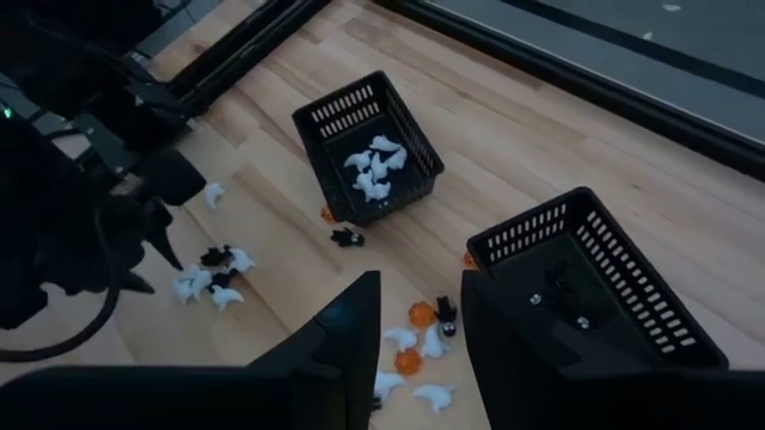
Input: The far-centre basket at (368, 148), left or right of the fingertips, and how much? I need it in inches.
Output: left 1 in
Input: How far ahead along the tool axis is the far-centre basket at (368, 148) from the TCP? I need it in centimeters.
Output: 36 cm
